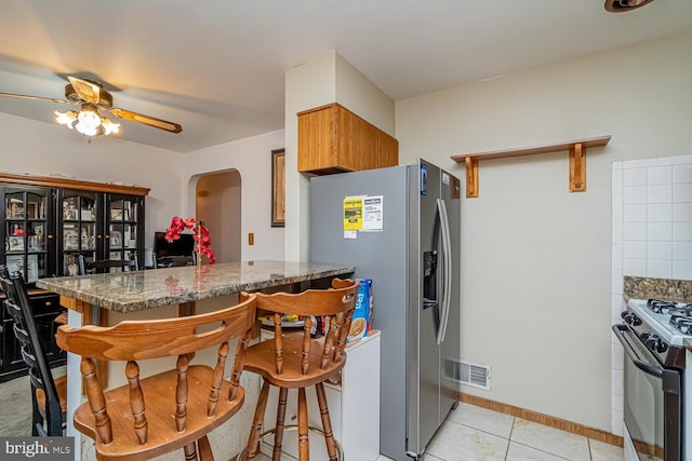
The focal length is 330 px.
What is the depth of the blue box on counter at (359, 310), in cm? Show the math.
Endpoints: (369, 279), (357, 339)
True size ~ 33.6 cm
Size in the image = sqrt((369 - 357)**2 + (339 - 279)**2) = 61 px
Distance from the camera = focal length * true size / size in the image = 330 * 33.6 / 61 = 181.8 cm
